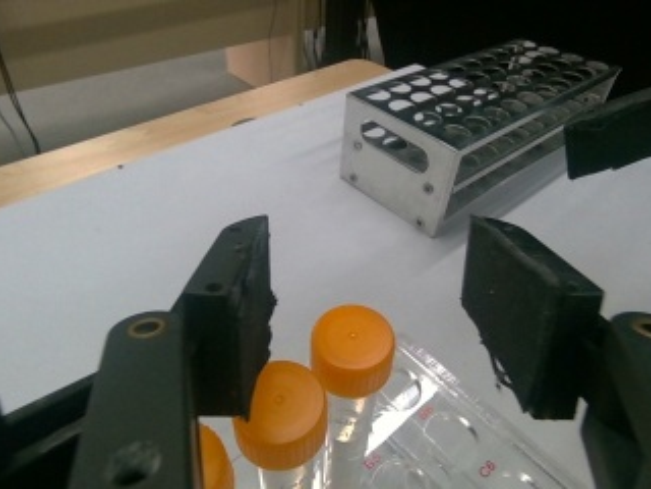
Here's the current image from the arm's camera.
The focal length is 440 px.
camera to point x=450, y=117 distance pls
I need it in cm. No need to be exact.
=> 30 cm
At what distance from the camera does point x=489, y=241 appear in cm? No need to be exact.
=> 10 cm
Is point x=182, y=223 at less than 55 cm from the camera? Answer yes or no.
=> Yes
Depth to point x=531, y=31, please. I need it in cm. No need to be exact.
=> 105 cm
